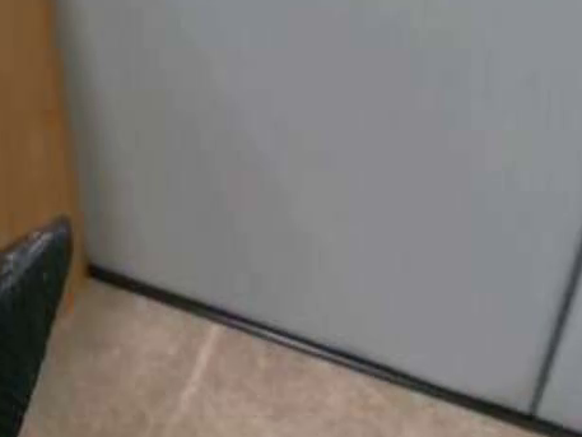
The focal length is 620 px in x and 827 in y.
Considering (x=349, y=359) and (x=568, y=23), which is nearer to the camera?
(x=568, y=23)

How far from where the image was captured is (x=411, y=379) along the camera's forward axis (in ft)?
2.291

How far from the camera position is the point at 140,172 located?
681 millimetres

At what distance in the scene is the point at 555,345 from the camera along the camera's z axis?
608 mm

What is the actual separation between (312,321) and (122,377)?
0.216 m

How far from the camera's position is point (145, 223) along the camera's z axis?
71.7 cm

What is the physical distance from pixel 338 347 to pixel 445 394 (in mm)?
124

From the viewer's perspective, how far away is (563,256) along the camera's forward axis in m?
0.556

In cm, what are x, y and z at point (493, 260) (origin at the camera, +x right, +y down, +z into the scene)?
(18.9, 2.9, 58.3)

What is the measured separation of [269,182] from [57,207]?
9.84 inches

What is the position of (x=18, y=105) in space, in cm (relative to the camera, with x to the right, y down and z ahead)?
(-27.1, -8.5, 61.7)

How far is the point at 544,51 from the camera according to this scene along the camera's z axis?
47.4cm

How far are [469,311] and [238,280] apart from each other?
0.254 meters

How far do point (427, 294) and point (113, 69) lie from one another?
14.09 inches

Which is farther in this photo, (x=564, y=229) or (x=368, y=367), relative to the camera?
(x=368, y=367)

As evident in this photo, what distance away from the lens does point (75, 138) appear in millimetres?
691

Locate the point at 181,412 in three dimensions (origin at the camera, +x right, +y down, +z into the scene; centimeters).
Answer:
(-11.8, 15.6, 66.9)

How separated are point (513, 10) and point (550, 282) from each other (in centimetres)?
20.6

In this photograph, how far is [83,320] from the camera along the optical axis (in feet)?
2.424

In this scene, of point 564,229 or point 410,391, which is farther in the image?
point 410,391

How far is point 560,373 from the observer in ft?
2.041
